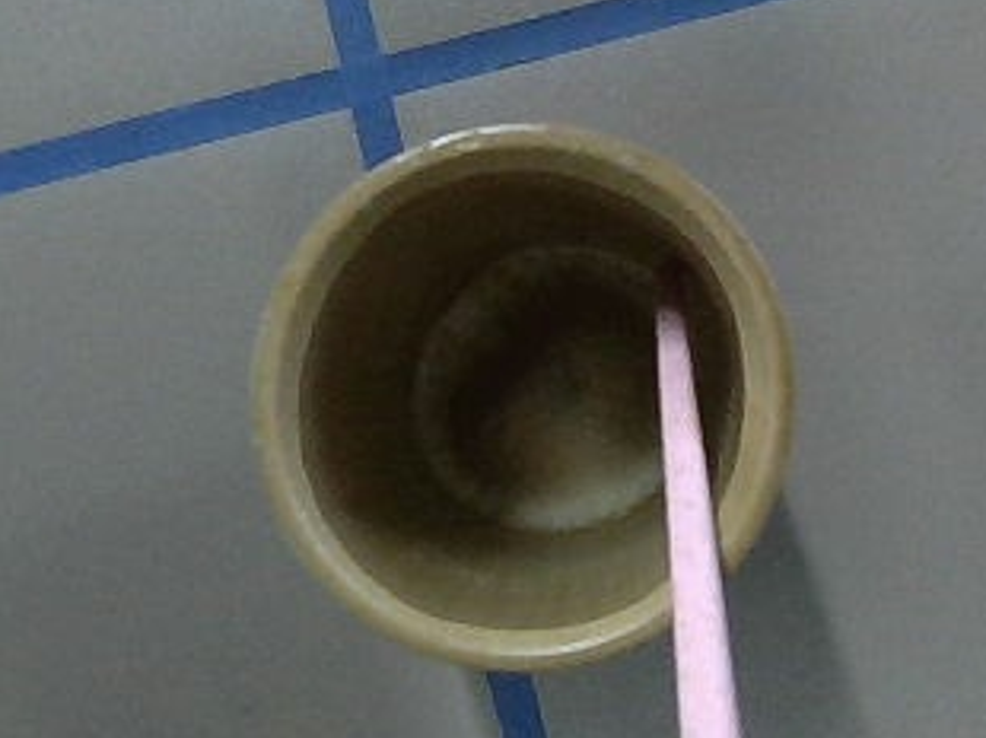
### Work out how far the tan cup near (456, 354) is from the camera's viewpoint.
~305 mm.

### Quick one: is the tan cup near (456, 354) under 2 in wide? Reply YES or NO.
NO.

